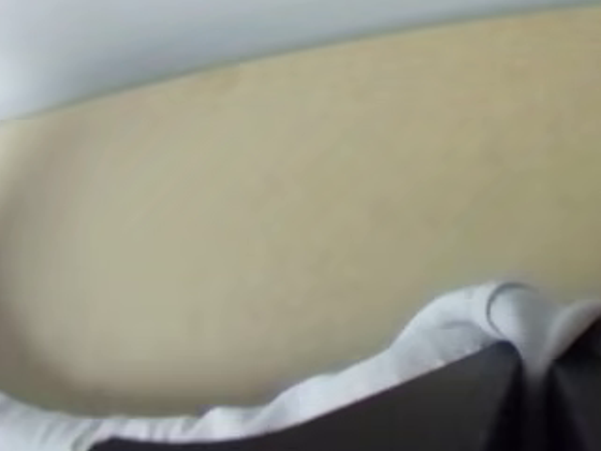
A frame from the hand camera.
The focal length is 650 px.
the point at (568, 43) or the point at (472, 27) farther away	the point at (472, 27)
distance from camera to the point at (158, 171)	35.9 cm
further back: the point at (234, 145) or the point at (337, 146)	the point at (234, 145)
